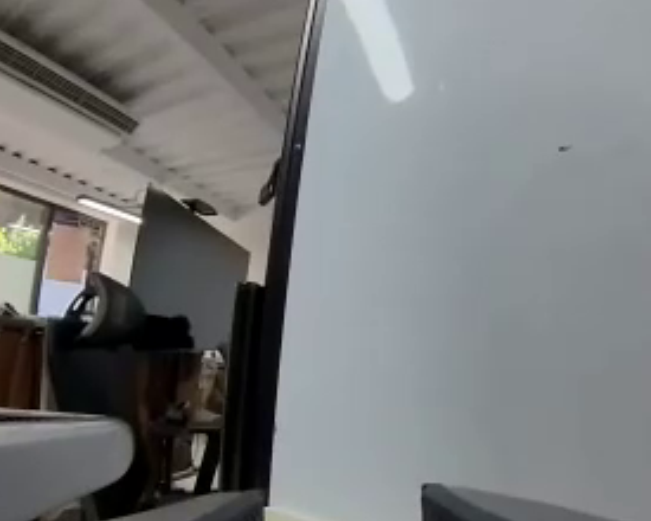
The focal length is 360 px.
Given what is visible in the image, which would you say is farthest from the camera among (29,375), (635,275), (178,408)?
(178,408)

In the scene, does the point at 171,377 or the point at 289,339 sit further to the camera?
the point at 171,377

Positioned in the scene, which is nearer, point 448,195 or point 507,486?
point 507,486

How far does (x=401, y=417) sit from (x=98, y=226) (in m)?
4.757

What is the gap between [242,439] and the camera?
0.791ft

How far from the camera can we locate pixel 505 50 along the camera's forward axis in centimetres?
24.0

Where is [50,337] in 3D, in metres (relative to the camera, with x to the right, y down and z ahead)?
(-0.525, 0.136, 0.581)

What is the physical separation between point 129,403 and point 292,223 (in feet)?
2.780

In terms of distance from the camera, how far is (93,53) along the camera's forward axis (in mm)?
2230

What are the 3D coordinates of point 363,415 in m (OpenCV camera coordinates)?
(0.024, 0.101, 0.219)

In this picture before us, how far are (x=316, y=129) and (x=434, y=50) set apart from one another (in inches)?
4.61

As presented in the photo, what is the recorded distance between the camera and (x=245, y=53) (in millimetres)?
2534

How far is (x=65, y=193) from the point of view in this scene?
3780 millimetres

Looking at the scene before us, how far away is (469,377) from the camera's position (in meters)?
0.197

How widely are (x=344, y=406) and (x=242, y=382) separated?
7.8 centimetres

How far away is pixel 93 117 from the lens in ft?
8.427

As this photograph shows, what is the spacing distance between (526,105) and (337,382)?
0.770ft

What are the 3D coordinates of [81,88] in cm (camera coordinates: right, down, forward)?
(-190.4, -137.3, 241.0)

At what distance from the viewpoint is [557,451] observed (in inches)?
6.43

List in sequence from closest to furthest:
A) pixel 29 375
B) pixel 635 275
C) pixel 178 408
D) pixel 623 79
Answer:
pixel 635 275 < pixel 623 79 < pixel 29 375 < pixel 178 408

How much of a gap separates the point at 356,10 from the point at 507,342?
1.068ft

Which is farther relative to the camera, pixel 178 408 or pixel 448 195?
pixel 178 408

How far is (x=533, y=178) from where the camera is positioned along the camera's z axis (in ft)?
0.688
